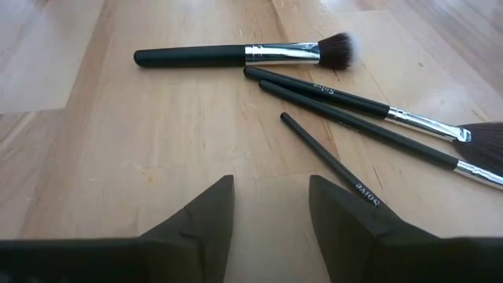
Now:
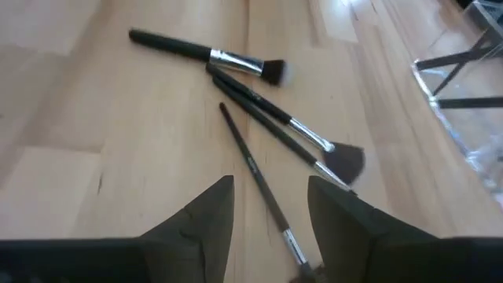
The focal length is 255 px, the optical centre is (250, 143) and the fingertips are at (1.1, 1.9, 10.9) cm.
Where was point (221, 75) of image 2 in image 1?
[268, 76]
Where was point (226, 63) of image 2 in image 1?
[268, 58]
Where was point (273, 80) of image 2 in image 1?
[339, 63]
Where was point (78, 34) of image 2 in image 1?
[75, 78]
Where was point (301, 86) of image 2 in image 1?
[374, 62]
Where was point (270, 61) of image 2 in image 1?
[326, 40]
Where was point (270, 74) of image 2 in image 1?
[331, 56]
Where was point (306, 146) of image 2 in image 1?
[428, 142]
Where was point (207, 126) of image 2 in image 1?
[273, 150]
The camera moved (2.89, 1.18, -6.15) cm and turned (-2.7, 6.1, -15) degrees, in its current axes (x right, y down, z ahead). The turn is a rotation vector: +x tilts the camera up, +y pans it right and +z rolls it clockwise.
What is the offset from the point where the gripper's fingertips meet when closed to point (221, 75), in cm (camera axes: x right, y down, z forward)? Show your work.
In image 1: (268, 76)
Lens distortion: small
Corrected for the turn = (268, 76) rotated by (2.7, -6.1, 15) degrees = (260, 67)
Parallax in x = 260 - 221 = 39 px
Pixels from centre = 260 - 250 = 10 px
Depth = (focal length · move right - pixels from centre · move ahead) / parallax = (255 · 2.89 - 10 · (-6.15)) / 39 = (736.95 - (-61.5)) / 39 = 798.45 / 39 = 20.5 cm
Right of the camera = (x - centre x) · depth / focal length = (221 - 250) · 20.5 / 255 = -2.3 cm
Down from the camera = (y - centre y) · depth / focal length = (75 - 143) · 20.5 / 255 = -5.5 cm
Offset = (right, down, depth) - fingertips = (-2.3, -5.5, 20.5) - (1.1, 1.9, 10.9) = (-3.4, -7.4, 9.6) cm
Would closing now pinch that exact spot? no
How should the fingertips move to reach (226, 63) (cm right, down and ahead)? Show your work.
In image 1: (268, 58)
Lens distortion: small
Corrected for the turn = (268, 58) rotated by (2.7, -6.1, 15) degrees = (264, 49)
Parallax in x = 264 - 226 = 38 px
Pixels from centre = 264 - 250 = 14 px
Depth = (focal length · move right - pixels from centre · move ahead) / parallax = (255 · 2.89 - 14 · (-6.15)) / 38 = (736.95 - (-86.1)) / 38 = 823.05 / 38 = 21.7 cm
Right of the camera = (x - centre x) · depth / focal length = (226 - 250) · 21.7 / 255 = -2.0 cm
Down from the camera = (y - centre y) · depth / focal length = (63 - 143) · 21.7 / 255 = -6.8 cm
Offset = (right, down, depth) - fingertips = (-2.0, -6.8, 21.7) - (1.1, 1.9, 10.9) = (-3.1, -8.7, 10.8) cm
Would closing now pinch that exact spot? no
